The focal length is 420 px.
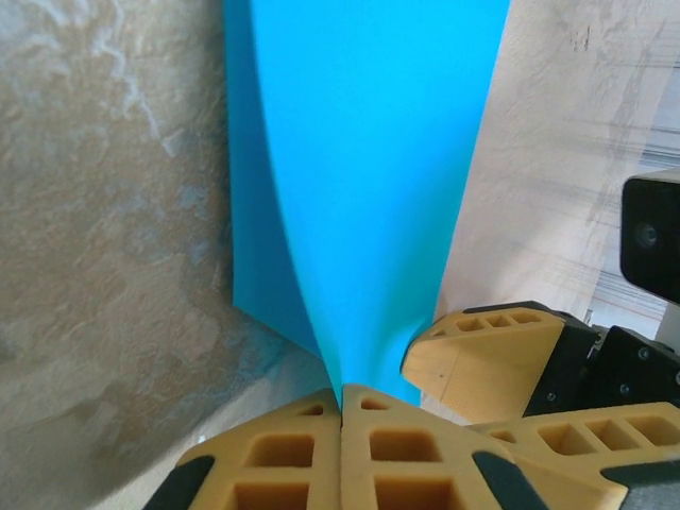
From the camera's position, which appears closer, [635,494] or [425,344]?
[635,494]

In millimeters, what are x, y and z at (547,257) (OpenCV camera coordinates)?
(150, 4, 292)

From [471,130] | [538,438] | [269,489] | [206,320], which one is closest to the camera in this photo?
[269,489]

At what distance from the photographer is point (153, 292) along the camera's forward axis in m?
0.071

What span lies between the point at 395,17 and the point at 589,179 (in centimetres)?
28.4

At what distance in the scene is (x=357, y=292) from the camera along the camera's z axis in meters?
0.118

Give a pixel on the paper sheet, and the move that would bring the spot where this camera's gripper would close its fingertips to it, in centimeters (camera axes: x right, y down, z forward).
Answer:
[361, 159], offset (0.5, -5.6, 0.6)

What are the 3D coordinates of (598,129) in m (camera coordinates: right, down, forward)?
(0.181, -0.085, 0.282)

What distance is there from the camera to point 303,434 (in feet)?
0.234

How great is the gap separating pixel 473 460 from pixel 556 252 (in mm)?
287

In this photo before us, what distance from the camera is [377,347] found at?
138 mm

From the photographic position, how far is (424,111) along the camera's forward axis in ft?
0.371

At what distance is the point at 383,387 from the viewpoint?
151 millimetres

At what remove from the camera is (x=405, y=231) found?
12.7cm

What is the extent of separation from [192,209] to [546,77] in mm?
171

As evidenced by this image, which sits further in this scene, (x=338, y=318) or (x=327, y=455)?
(x=338, y=318)

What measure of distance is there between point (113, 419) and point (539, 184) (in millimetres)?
218

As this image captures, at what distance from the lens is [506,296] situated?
0.242 metres
